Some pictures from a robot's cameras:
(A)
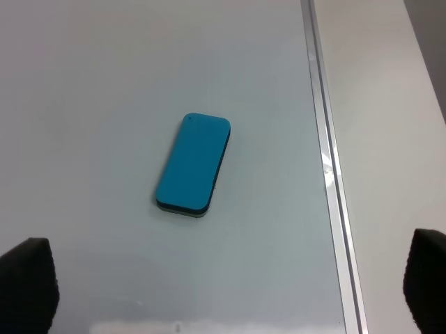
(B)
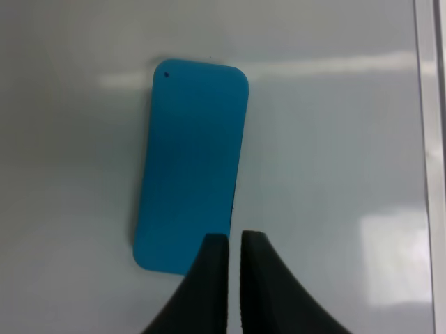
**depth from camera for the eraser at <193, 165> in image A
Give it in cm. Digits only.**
40.5

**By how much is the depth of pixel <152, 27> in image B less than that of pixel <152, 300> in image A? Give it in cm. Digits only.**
11.8

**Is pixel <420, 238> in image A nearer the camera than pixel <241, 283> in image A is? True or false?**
True

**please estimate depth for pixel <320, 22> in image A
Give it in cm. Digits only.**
56.9

